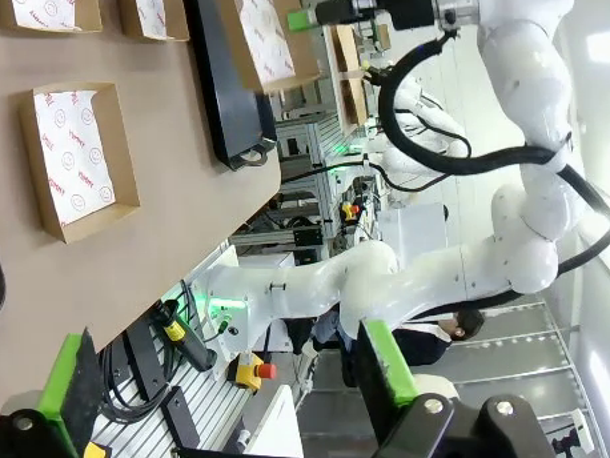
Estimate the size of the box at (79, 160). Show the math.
Actual size ~ 15.6 cm
Edge pixels: (64, 83), (94, 232)
Apparent size = sqrt((94 - 64)**2 + (232 - 83)**2) = 152 px
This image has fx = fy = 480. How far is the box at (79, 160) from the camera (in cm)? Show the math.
Depth = focal length * actual size / apparent size = 480 * 15.6 / 152 = 49.3 cm
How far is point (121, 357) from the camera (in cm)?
71.8
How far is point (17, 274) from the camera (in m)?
0.387
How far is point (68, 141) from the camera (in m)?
0.471
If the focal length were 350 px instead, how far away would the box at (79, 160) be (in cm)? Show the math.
Depth = focal length * actual size / apparent size = 350 * 15.6 / 152 = 35.9 cm
